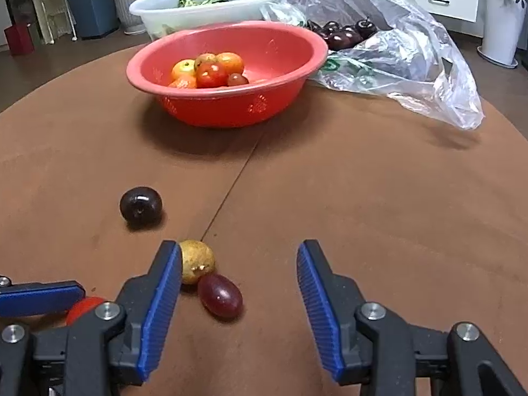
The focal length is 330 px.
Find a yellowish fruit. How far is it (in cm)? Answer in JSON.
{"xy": [197, 261], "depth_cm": 16.8}
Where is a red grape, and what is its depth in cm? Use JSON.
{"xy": [220, 295], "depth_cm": 15.8}
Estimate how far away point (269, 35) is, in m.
0.364
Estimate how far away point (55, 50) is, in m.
2.365
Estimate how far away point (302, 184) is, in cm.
23.7
